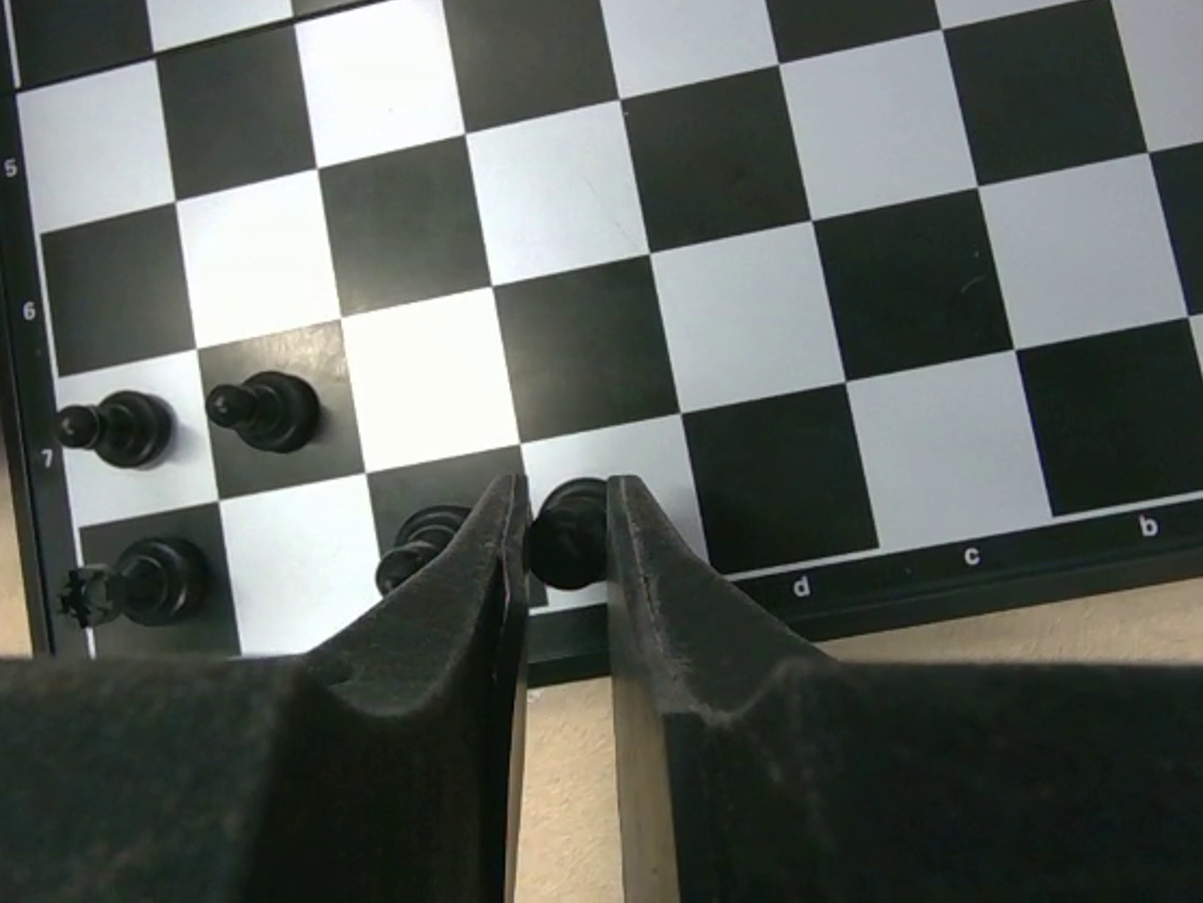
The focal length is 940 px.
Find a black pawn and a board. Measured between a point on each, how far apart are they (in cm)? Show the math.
Black pawn: pixel (119, 428), depth ≈ 18.5 cm
Board: pixel (845, 195), depth ≈ 17.9 cm
Gap in the image plane ≈ 14.8 cm
Depth gap = 18.5 - 17.9 = 0.6 cm
Distance = √(gap in the image plane² + depth gap²) = √(14.8² + 0.6²) = 14.8 cm
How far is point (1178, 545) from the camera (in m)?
0.168
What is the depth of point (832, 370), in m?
0.177
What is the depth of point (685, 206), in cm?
18.2
